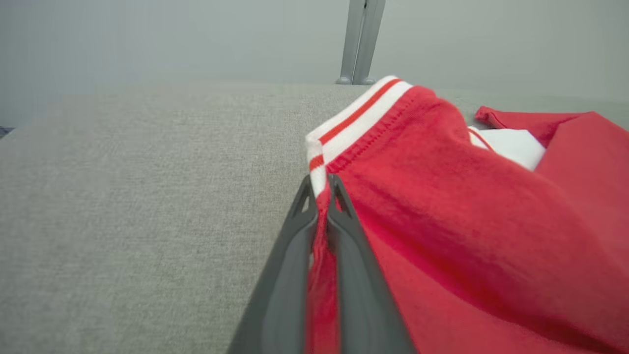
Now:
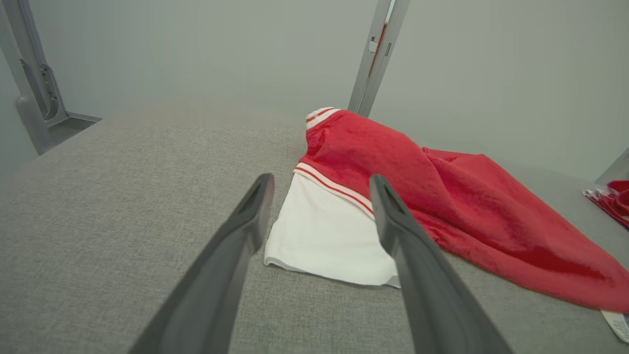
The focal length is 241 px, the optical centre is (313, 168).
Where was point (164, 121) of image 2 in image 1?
[46, 153]
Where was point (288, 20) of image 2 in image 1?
out of view
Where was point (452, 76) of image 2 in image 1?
out of view
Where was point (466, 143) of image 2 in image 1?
[499, 74]
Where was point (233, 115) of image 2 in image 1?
[165, 113]
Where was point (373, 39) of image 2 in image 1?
out of view
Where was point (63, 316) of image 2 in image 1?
out of view
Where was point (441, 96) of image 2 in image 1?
[468, 15]
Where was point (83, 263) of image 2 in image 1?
out of view
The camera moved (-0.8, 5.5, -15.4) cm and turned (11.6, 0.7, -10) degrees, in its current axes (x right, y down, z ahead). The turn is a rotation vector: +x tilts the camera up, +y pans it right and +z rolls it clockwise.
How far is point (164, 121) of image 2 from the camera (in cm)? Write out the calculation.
Match in image 1: (46, 153)
Lens distortion: too large to triangulate
Depth by eye ~ 34.2 cm
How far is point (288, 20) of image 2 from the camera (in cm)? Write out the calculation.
Match in image 1: out of view, so can't triangulate
Depth by eye ~ 63.0 cm
